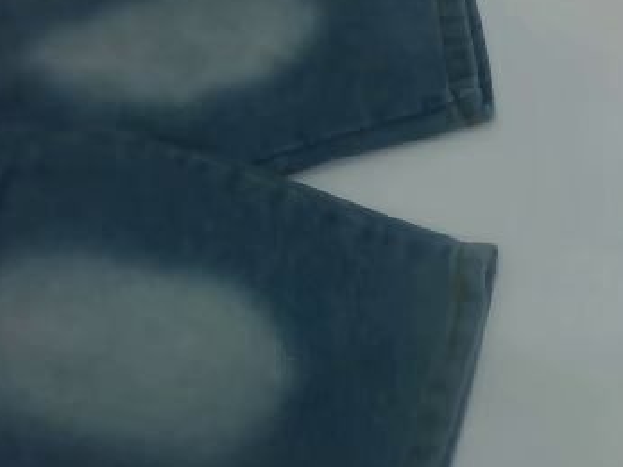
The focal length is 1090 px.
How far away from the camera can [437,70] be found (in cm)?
59.6

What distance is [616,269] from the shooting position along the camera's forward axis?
50.9 centimetres

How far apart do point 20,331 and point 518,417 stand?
0.776ft

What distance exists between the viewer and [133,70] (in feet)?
2.053

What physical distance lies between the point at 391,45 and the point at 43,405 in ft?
0.889

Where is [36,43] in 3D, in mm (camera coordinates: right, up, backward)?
(-155, 107, -642)

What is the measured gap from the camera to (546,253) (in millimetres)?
520

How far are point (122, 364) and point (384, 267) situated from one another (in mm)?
131

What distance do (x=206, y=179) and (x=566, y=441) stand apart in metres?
0.227

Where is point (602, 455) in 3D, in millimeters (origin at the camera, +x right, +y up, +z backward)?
(123, -94, -450)

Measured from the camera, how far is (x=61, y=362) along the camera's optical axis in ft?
1.676

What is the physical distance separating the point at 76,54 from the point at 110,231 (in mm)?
133

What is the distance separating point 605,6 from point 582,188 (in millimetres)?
132

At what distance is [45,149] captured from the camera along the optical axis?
59.1 centimetres

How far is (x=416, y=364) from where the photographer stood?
0.489m

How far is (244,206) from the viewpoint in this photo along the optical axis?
55.1 cm

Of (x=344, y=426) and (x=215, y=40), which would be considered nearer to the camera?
(x=344, y=426)

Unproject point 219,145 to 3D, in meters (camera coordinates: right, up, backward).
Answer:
(-0.049, 0.046, -0.585)

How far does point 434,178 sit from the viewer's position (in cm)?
56.0
